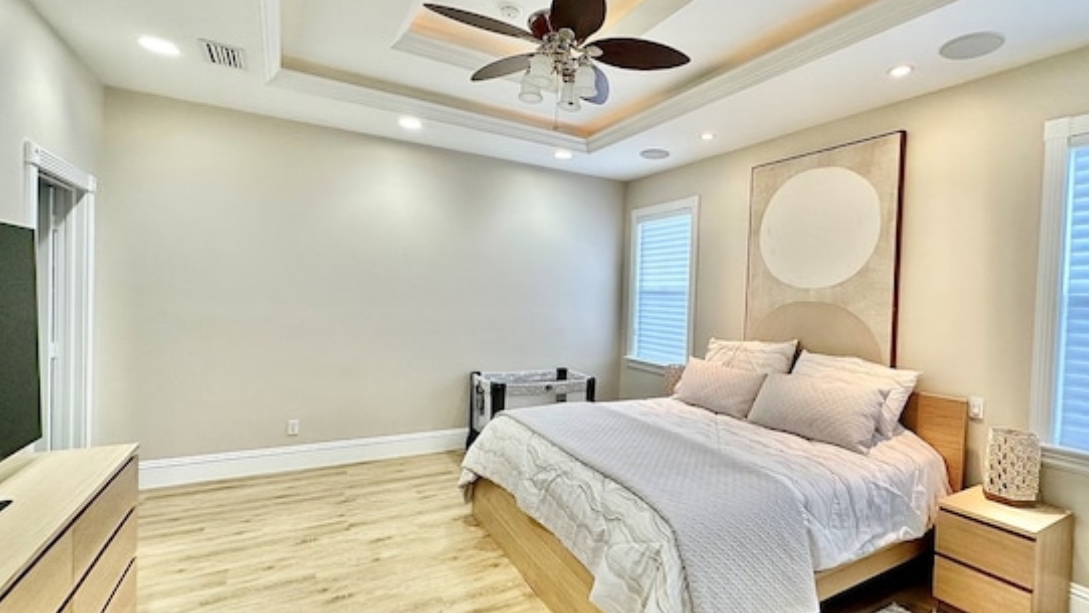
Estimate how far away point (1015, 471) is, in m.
2.500
